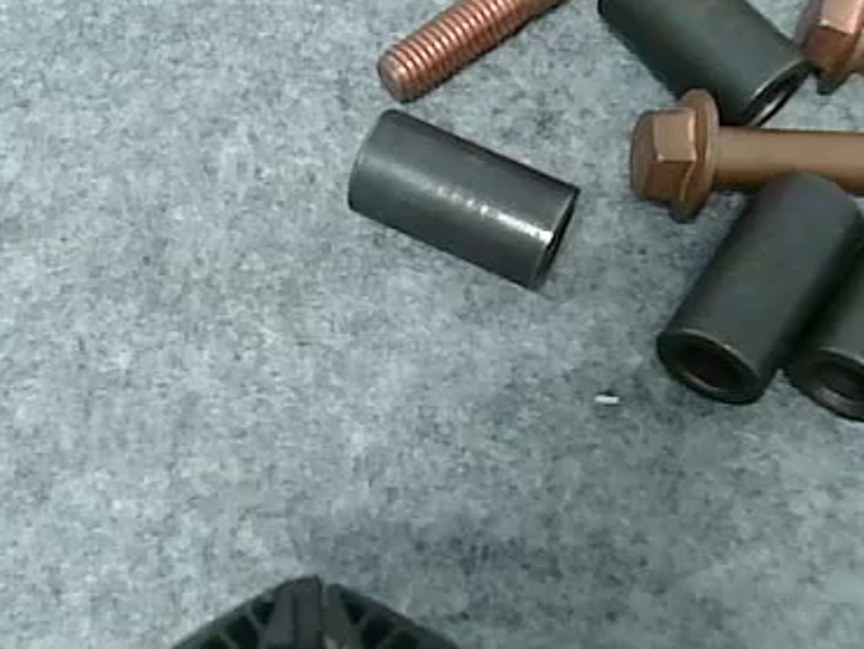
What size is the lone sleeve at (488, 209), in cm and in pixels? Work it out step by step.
Physical span ≈ 3.5 cm
Edges: (357, 153), (560, 241)
Span in pixels = √((560 - 357)² + (241 - 153)²) = 221 px
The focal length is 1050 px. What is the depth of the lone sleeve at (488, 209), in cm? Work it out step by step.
Distance = focal length × physical span / span in pixels = 1050 × 3.5 / 221 = 16.6 cm
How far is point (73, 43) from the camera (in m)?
0.19
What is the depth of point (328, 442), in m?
0.17
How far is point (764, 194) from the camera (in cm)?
16.6
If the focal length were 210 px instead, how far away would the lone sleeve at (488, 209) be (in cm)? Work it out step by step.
Distance = focal length × physical span / span in pixels = 210 × 3.5 / 221 = 3.3 cm
